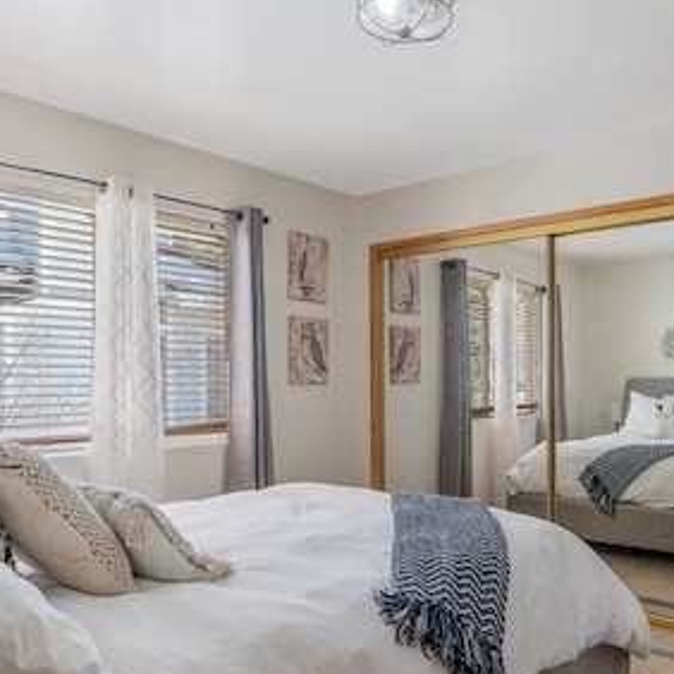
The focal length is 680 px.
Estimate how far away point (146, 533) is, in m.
1.716
